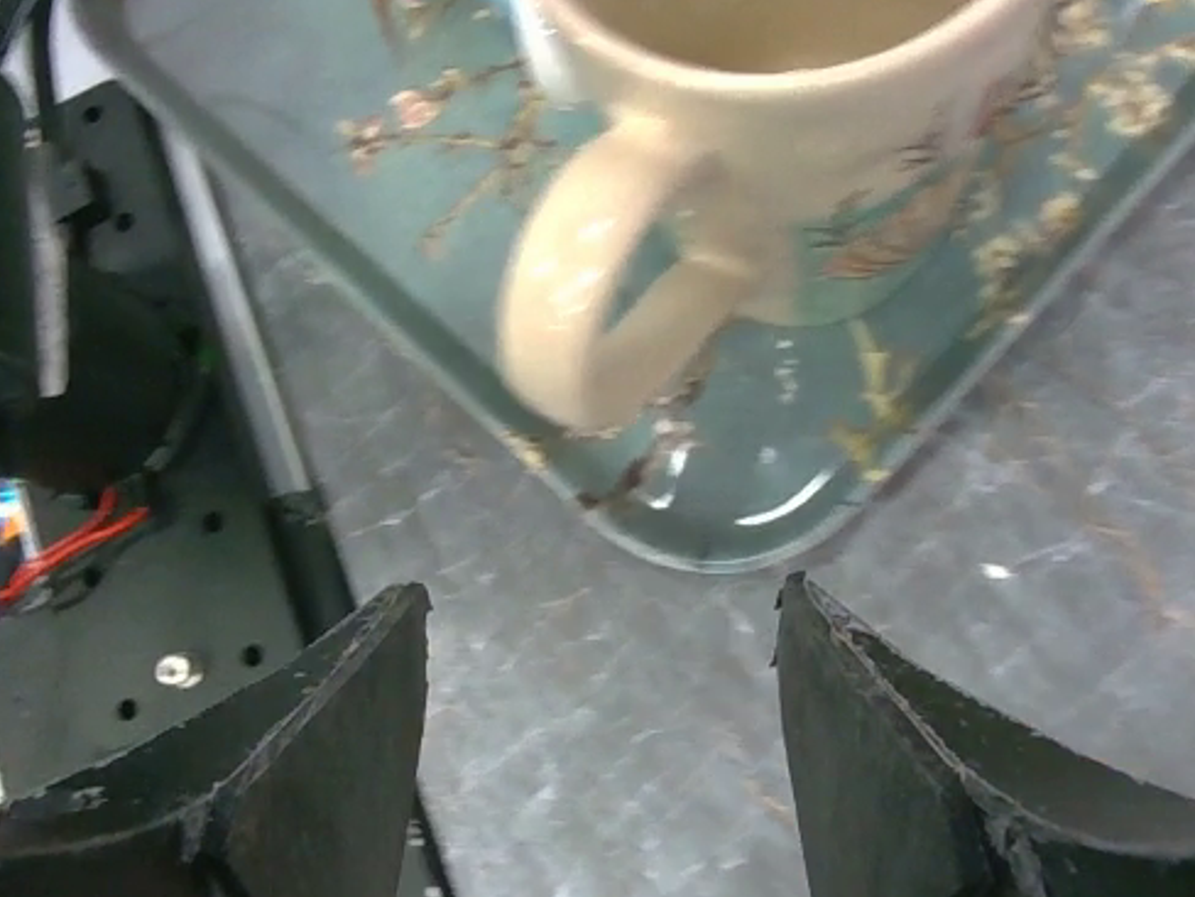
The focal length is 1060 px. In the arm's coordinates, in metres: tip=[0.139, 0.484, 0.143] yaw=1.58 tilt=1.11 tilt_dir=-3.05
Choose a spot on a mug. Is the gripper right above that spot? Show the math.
Mug: at (779, 138)
Spot straight below the gripper: (695, 655)
Error right in the picture ~ 0.028 m
Error up in the picture ~ 0.069 m
Picture right, in the arm's axes = (cos(yaw), sin(yaw)) = (cos(1.58), sin(1.58)) = (-0.009, 1.000)
Picture up, in the arm's axes = (-sin(yaw), cos(yaw)) = (-1.000, -0.009)
Move = error right * picture right + error up * picture up = 0.028 * (-0.009, 1.000) + 0.069 * (-1.000, -0.009) = (-0.069, 0.027) m
Goal = tip + move = (0.139, 0.484) + (-0.069, 0.027) = (0.070, 0.511) m
Length of the move = sqrt((-0.069)**2 + 0.027**2) = 0.074 m
Lined up (within 0.02 m)? 0.074 >= 0.02, so no
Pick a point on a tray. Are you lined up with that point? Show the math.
Tray: at (282, 11)
Spot straight below the gripper: (695, 655)
Error right in the picture ~ -0.124 m
Error up in the picture ~ 0.199 m
Picture right, in the arm's axes = (cos(yaw), sin(yaw)) = (cos(1.58), sin(1.58)) = (-0.009, 1.000)
Picture up, in the arm's axes = (-sin(yaw), cos(yaw)) = (-1.000, -0.009)
Move = error right * picture right + error up * picture up = -0.124 * (-0.009, 1.000) + 0.199 * (-1.000, -0.009) = (-0.198, -0.126) m
Goal = tip + move = (0.139, 0.484) + (-0.198, -0.126) = (-0.059, 0.358) m
Length of the move = sqrt((-0.198)**2 + (-0.126)**2) = 0.235 m
Lined up (within 0.02 m)? 0.235 >= 0.02, so no
